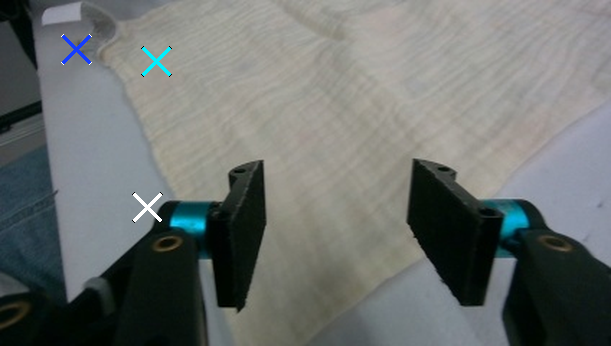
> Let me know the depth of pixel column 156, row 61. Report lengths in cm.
approx. 23.6 cm
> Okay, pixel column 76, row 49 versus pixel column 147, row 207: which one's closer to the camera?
pixel column 147, row 207
